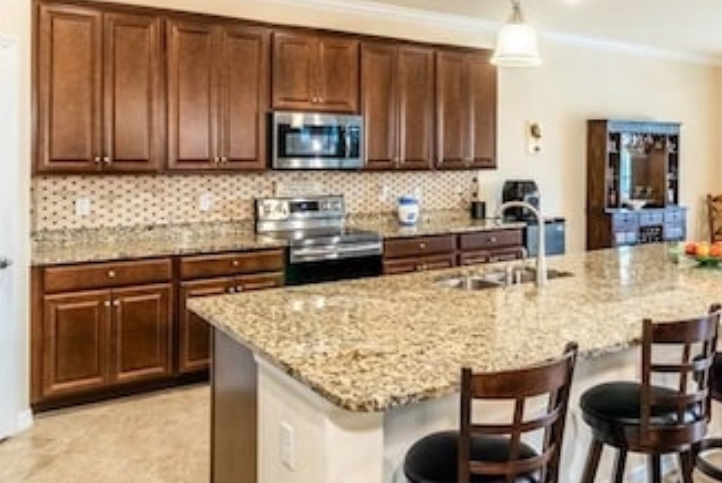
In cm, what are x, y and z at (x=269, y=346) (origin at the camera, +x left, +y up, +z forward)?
(27, -30, 202)

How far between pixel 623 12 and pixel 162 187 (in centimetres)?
405

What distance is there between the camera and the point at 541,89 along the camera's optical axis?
6.56m

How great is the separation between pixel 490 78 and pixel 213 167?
2647 mm

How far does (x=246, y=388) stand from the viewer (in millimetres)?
2300

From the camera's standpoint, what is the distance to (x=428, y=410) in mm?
2254

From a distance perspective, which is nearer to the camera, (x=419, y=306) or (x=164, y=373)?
(x=419, y=306)

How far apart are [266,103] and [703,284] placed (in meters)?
2.98

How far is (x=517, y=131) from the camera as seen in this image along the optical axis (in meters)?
6.46

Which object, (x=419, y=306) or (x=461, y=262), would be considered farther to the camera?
(x=461, y=262)

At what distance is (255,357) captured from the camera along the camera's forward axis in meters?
2.20

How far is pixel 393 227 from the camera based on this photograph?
17.7 ft

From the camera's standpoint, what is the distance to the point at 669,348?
9.60 ft

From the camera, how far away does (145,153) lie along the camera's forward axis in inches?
167

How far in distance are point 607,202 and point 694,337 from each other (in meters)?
5.01

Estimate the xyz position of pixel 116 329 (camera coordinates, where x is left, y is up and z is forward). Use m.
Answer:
(1.38, -0.48, 3.93)

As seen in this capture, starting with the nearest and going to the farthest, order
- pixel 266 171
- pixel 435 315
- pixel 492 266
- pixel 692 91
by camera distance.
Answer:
pixel 435 315
pixel 492 266
pixel 266 171
pixel 692 91

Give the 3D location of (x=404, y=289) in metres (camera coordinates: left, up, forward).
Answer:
(-0.19, -0.19, 2.90)

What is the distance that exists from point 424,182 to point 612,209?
2.22 meters

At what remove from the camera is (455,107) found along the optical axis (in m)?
5.59

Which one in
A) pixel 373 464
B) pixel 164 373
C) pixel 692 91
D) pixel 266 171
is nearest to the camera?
pixel 373 464

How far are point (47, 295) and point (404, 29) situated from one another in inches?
139
